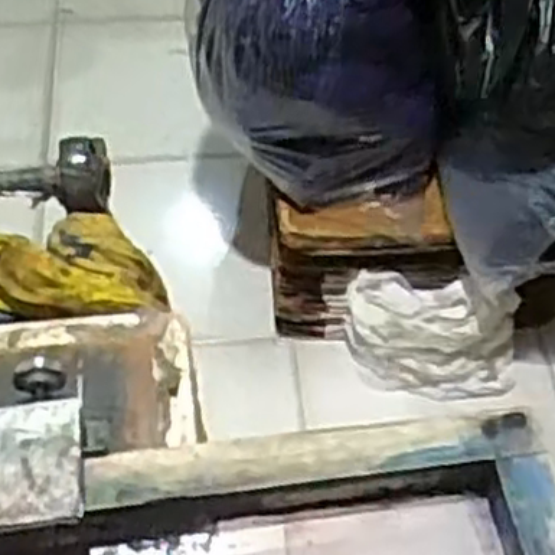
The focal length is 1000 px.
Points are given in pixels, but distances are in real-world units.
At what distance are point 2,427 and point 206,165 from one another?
125.8cm

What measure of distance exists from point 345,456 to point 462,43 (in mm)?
815

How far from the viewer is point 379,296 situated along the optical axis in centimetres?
150.8

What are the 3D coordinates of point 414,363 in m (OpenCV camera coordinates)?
(0.210, 0.130, 1.543)

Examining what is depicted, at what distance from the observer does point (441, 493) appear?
0.66 m

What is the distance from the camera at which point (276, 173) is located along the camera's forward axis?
4.790 feet

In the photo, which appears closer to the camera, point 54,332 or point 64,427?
point 64,427

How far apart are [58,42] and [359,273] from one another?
84.8 cm

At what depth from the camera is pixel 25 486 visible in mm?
593

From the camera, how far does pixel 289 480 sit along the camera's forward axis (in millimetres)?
619

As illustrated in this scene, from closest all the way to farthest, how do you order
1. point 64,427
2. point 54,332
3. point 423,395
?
point 64,427 → point 54,332 → point 423,395

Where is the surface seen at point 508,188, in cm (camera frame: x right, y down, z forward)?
(30.6, -11.9, 131.4)

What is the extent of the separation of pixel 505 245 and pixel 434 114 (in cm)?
21.1

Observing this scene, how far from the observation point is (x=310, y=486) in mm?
625

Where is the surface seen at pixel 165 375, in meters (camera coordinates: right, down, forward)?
(-0.077, 0.067, 0.702)

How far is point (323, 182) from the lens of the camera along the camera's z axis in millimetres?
1474

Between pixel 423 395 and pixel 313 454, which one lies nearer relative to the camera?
pixel 313 454

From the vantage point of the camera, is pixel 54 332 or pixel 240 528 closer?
pixel 240 528

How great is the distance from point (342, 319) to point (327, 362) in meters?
0.08

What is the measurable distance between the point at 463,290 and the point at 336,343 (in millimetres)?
219

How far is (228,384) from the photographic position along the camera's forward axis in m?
1.60

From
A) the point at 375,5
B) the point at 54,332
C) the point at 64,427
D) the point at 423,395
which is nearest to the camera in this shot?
the point at 64,427

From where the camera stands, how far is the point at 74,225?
30.19 inches
